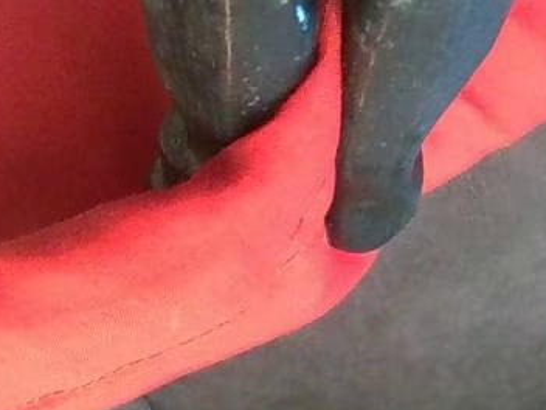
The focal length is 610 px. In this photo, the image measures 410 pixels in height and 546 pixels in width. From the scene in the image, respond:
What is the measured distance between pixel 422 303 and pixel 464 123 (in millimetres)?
433

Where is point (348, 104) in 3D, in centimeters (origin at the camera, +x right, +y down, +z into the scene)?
(0.8, -1.0, 6.3)

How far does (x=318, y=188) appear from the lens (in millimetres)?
70

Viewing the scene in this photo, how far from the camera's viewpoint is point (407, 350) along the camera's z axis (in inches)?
21.75

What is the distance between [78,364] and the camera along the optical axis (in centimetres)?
7.0

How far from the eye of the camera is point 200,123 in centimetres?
6.3

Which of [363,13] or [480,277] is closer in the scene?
[363,13]

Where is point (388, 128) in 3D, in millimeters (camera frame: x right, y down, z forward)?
(12, -8, 64)

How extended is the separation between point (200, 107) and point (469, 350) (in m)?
0.55

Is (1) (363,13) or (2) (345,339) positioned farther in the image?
(2) (345,339)

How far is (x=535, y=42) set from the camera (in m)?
0.10

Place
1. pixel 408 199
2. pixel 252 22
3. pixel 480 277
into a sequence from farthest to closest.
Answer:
pixel 480 277 > pixel 408 199 > pixel 252 22

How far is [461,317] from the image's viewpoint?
20.91 inches

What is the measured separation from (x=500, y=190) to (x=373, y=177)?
42.8 centimetres

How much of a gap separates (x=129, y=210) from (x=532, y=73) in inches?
2.84

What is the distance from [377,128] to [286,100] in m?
0.01

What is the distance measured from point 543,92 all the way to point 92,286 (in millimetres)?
83

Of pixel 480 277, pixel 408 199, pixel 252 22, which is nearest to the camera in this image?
pixel 252 22

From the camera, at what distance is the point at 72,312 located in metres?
0.07

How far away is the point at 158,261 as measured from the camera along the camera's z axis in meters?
0.07

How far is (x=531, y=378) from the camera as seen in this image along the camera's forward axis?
61.4 cm

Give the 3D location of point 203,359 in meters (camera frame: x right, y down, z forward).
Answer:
(-0.010, 0.023, 0.090)
